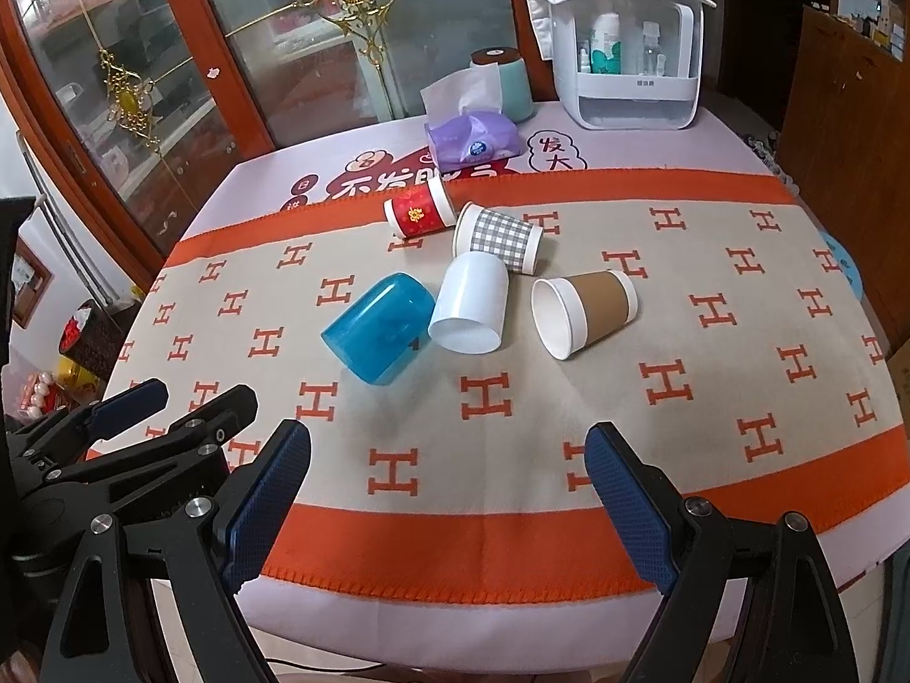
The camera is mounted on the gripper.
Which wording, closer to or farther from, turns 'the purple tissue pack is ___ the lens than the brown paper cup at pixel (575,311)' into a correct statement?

Farther from.

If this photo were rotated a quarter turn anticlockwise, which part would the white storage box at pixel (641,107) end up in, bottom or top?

Top.

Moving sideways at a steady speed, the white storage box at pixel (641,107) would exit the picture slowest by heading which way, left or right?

Left.

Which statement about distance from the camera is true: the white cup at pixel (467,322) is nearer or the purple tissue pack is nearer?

The white cup is nearer.

